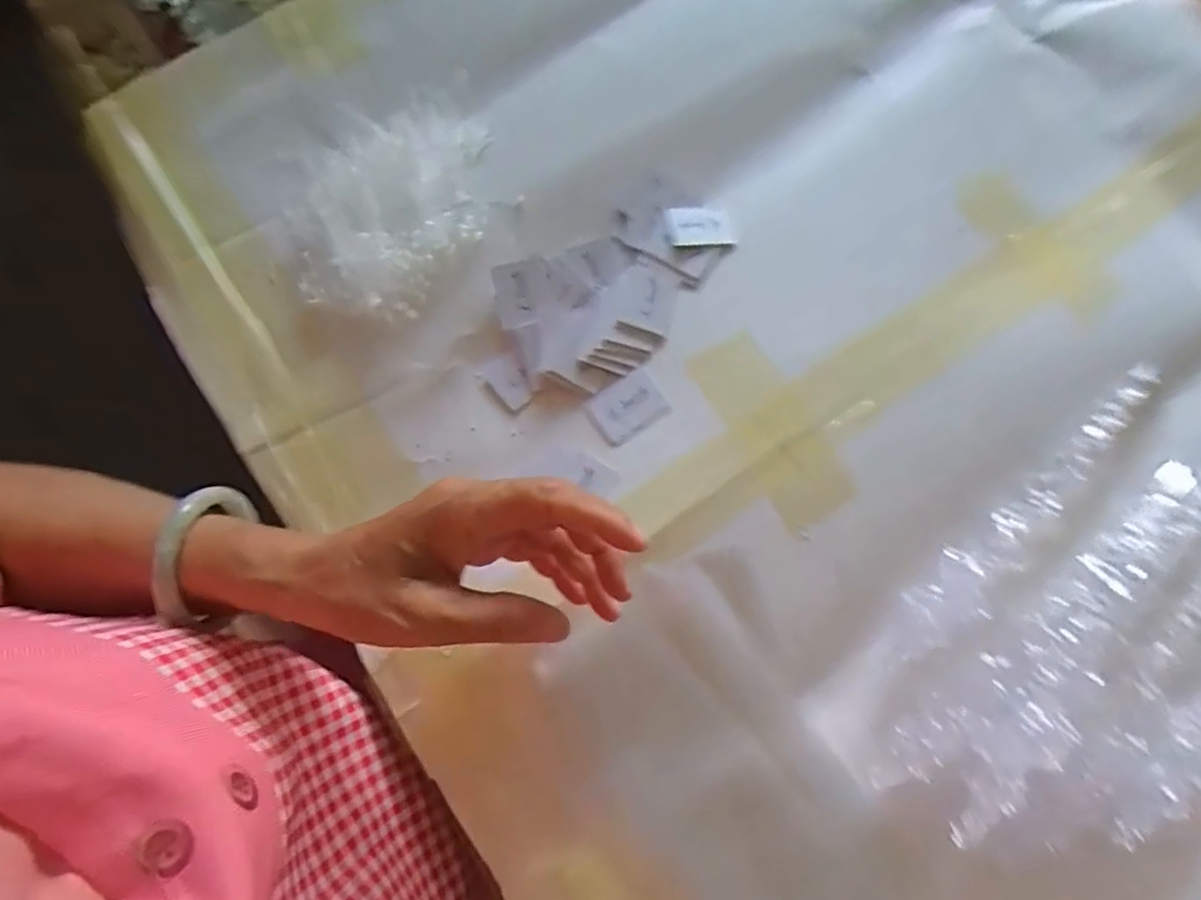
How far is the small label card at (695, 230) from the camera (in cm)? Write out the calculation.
Opposite edges: (665, 228), (734, 226)
True span ≈ 4.3 cm
Apparent span = sqrt((734 - 665)^2 + (228 - 226)^2) = 69 px
Focal length ≈ 680 px
Depth = focal length * true span / apparent span = 680 * 4.3 / 69 = 42.4 cm
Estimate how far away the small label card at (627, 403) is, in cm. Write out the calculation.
Opposite edges: (595, 426), (656, 384)
True span ≈ 4.3 cm
Apparent span = sqrt((656 - 595)^2 + (426 - 384)^2) = 74 px
Depth = focal length * true span / apparent span = 680 * 4.3 / 74 = 39.5 cm
